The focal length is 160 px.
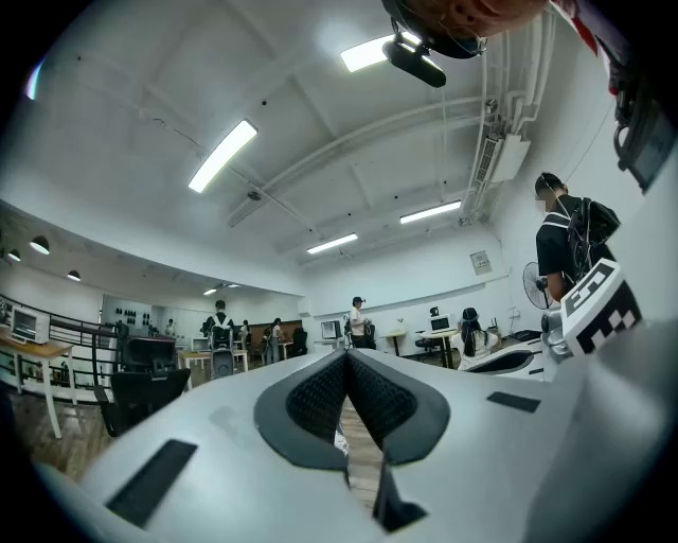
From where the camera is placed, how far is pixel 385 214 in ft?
10.310

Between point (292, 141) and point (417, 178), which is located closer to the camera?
point (292, 141)

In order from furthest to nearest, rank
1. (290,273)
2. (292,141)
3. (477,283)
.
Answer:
(290,273) > (477,283) > (292,141)

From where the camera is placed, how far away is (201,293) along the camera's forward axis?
189.29 inches

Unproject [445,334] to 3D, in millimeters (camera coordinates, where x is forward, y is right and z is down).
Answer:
(1895, 1426, 879)

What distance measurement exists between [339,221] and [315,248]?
833 mm

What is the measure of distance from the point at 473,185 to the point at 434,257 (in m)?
1.840

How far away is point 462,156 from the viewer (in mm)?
1986

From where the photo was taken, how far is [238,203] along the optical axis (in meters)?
2.601

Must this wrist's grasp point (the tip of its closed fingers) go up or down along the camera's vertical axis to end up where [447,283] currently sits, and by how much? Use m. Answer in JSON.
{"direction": "down", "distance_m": 0.252}

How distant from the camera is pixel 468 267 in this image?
3224 mm

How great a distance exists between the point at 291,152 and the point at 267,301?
4977 mm

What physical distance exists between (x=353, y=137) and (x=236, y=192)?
212.6cm

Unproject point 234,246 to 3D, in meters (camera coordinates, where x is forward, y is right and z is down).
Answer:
(2.975, -2.242, -0.508)

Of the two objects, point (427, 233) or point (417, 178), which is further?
point (427, 233)

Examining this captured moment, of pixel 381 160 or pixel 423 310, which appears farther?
pixel 423 310

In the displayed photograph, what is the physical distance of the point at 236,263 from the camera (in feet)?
9.711

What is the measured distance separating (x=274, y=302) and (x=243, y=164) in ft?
14.719

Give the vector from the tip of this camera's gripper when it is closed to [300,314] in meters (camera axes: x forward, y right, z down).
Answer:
(4.639, -1.280, 1.292)

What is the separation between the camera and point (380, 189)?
2.758m

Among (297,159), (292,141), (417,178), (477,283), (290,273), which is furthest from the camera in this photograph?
(290,273)

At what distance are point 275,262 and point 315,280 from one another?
1360mm

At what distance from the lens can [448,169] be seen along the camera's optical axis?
7.476 ft

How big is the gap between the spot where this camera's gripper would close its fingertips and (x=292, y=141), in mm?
2529

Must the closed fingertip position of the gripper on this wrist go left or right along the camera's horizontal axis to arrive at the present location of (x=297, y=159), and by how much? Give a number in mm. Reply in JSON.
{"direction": "left", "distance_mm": 668}

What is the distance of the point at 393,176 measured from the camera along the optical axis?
248.5cm

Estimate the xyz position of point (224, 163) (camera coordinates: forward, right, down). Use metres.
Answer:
(1.269, -1.233, -1.123)
